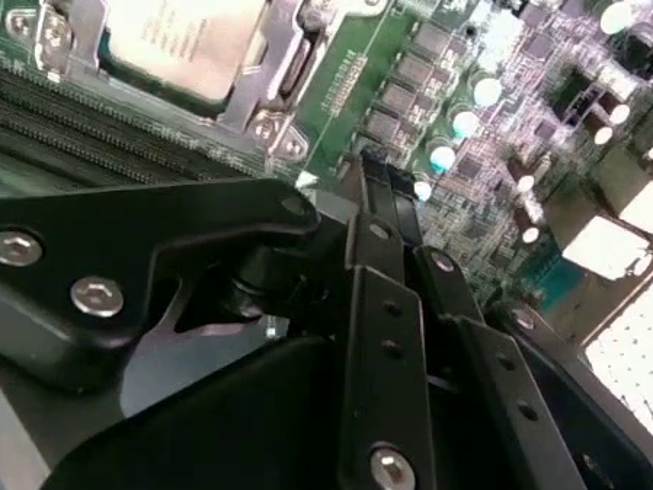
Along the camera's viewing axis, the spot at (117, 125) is 19.5 centimeters out.
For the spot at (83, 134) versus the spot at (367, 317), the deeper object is the spot at (83, 134).
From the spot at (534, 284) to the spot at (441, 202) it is 5.3 centimeters.
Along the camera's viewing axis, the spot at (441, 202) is 21.0 centimeters out.
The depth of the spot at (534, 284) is 22.6 centimeters.
